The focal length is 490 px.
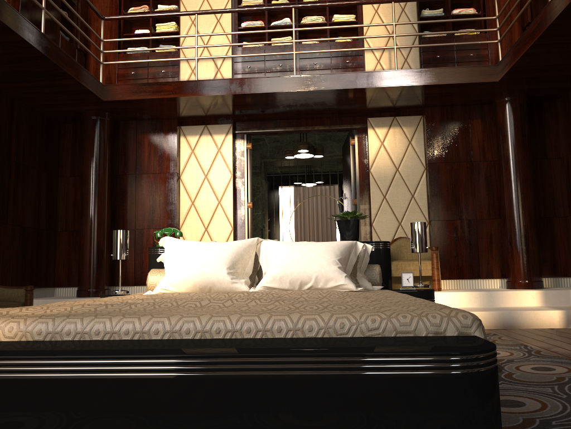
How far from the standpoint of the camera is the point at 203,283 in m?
2.36

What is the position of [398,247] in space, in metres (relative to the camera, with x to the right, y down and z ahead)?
(1.16, 0.34, 5.09)

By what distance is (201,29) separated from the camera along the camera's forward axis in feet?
18.6

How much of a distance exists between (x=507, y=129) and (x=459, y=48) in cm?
122

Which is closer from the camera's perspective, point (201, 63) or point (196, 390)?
point (196, 390)

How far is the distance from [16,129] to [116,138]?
3.35 feet

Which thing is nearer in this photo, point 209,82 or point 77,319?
point 77,319

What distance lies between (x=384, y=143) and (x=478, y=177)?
1.04m

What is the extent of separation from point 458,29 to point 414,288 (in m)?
4.22

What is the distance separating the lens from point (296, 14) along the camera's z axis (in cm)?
575

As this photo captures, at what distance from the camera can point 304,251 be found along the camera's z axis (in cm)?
237

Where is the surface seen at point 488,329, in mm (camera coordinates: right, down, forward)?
(1615, 913, 3940)

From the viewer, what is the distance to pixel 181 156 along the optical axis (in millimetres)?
5530

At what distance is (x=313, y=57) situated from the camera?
561 centimetres

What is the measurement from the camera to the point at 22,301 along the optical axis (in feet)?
13.0

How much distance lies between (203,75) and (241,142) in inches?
34.3

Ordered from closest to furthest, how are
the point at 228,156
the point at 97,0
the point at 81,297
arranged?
the point at 81,297 → the point at 228,156 → the point at 97,0

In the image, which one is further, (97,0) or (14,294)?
(97,0)

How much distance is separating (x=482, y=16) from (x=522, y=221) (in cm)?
245

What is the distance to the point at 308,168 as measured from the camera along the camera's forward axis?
24.1 ft

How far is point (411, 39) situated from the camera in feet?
18.0

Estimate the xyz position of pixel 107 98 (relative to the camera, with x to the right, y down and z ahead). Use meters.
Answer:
(-1.75, -1.14, 4.89)

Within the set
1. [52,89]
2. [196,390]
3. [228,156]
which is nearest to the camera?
[196,390]
